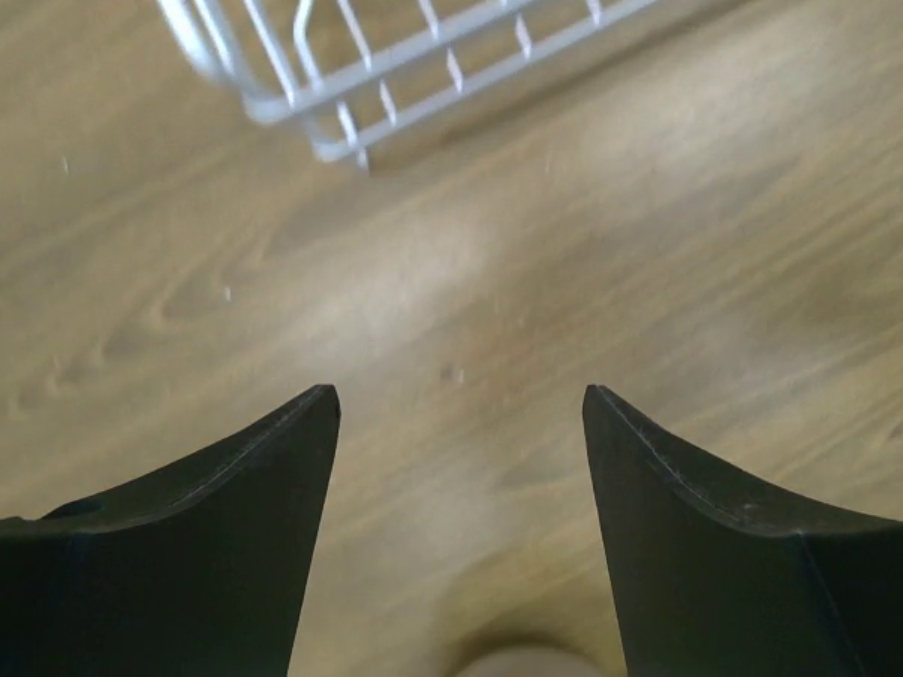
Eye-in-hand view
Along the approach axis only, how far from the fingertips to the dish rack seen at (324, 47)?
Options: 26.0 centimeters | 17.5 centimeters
17.5 centimeters
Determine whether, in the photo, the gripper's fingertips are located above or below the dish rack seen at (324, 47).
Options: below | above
below
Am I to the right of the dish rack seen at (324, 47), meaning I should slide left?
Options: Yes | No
Yes
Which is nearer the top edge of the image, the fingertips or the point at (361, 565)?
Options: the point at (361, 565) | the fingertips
the fingertips
